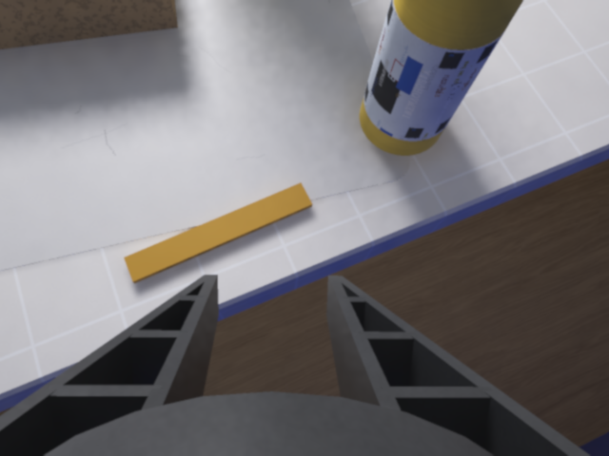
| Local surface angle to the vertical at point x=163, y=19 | 0 deg |
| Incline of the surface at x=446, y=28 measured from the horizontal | 90 deg |
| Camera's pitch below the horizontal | 70 deg |
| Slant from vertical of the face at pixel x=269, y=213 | 90 deg |
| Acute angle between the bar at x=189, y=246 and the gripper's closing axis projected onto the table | 25 deg |
